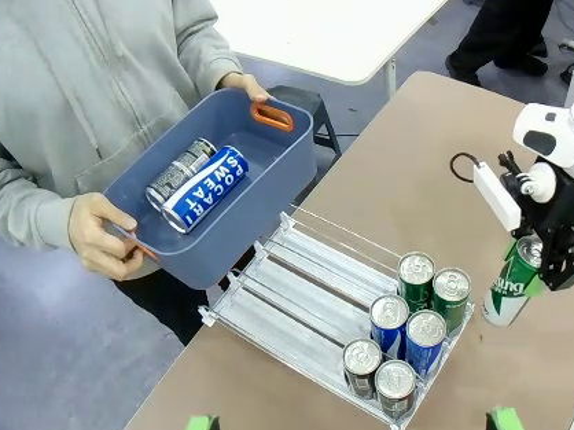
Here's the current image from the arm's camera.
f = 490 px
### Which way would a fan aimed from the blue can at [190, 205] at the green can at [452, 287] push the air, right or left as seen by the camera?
right

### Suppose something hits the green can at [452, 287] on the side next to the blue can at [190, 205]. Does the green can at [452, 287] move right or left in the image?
right

